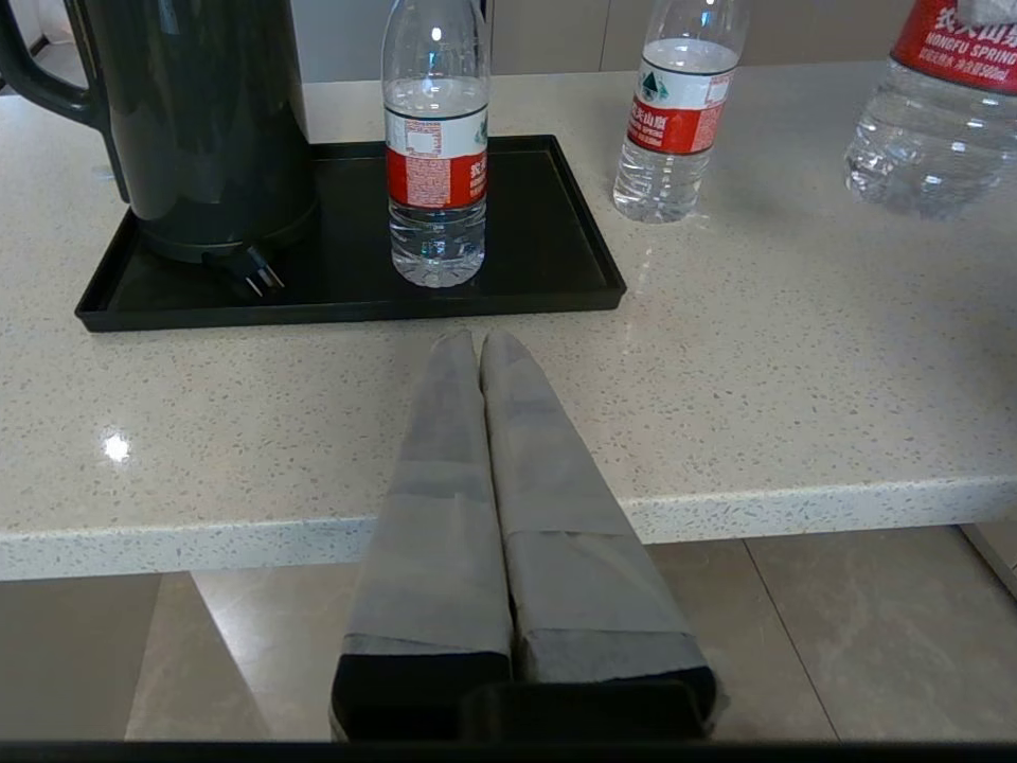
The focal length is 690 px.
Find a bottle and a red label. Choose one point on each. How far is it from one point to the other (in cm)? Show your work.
Bottle: pixel (447, 224), depth ~ 42.9 cm
Red label: pixel (438, 183), depth ~ 41.2 cm
Gap in the image plane ~ 2.1 cm
Depth gap = 42.9 - 41.2 = 1.7 cm
Distance = sqrt(gap in the image plane**2 + depth gap**2) = sqrt(2.1**2 + 1.7**2) = 2.7 cm
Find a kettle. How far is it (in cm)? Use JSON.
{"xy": [188, 102], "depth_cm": 40.2}
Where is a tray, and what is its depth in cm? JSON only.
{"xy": [551, 273], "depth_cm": 47.9}
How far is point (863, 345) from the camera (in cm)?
42.3
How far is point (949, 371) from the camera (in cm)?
40.4
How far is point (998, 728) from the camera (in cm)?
99.6
